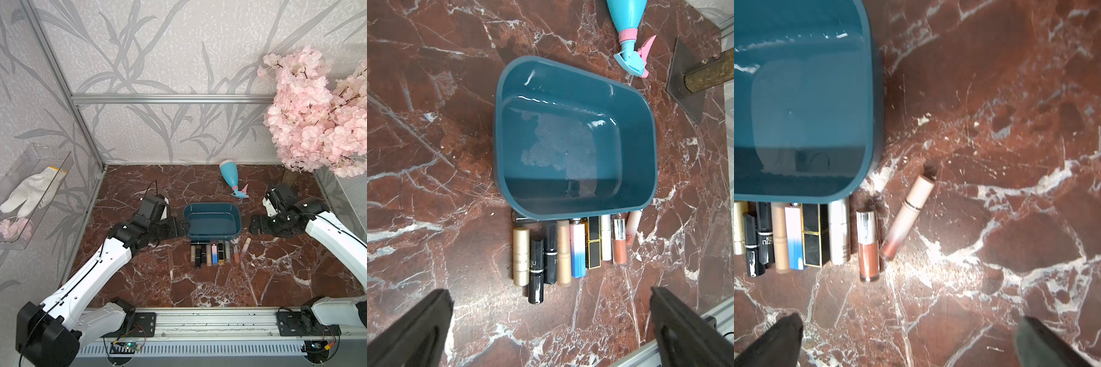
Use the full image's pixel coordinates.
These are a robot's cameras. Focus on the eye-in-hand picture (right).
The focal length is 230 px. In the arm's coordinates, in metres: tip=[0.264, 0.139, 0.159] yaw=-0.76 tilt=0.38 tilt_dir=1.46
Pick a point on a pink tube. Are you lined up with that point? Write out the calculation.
Pink tube: pixel (908, 215)
Spot straight below the gripper: (944, 221)
Error right in the image ≈ -0.034 m
Error up in the image ≈ 0.007 m
Image right, in the arm's axes = (cos(yaw), sin(yaw)) = (cos(-0.76), sin(-0.76)) = (0.725, -0.689)
Image up, in the arm's axes = (-sin(yaw), cos(yaw)) = (0.689, 0.725)
Move = error right × image right + error up × image up = -0.034 × (0.725, -0.689) + 0.007 × (0.689, 0.725) = (-0.020, 0.029) m
Goal = tip + move = (0.264, 0.139) + (-0.020, 0.029) = (0.244, 0.168) m
Distance to move = √((-0.020)² + 0.029²) = 0.035 m
Lined up (within 0.02 m)? 0.035 ≥ 0.02, so no
